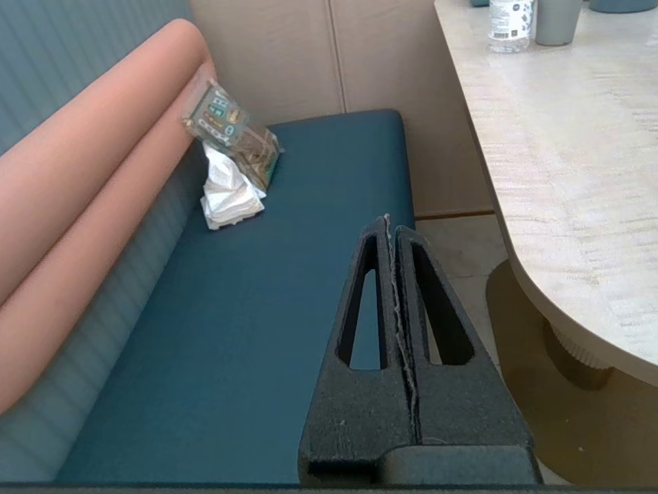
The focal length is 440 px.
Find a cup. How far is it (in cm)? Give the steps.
Pixel: (549, 29)
Opposite edges: (536, 21), (576, 23)
Size in the image = √((576 − 536)² + (23 − 21)²) = 40 px
Actual size ≈ 6.5 cm
Depth = focal length × actual size ÷ size in the image = 440 × 6.5 ÷ 40 = 71.5 cm
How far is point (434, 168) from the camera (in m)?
1.607
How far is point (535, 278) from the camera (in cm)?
35.3
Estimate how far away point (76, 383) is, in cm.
69.2
